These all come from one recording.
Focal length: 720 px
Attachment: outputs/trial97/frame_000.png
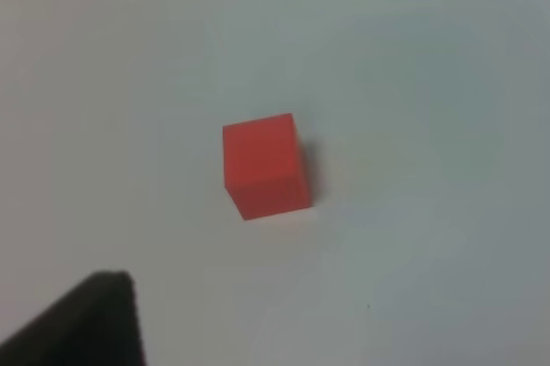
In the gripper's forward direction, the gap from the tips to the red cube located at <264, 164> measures 9.3 inches.
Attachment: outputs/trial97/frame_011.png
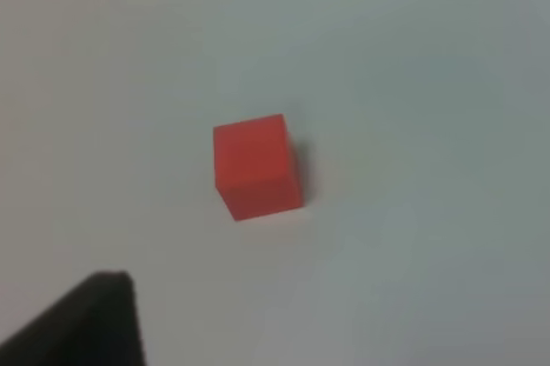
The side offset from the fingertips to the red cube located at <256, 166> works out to 1.9 inches left.
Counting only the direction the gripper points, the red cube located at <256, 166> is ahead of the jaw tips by 9.2 inches.
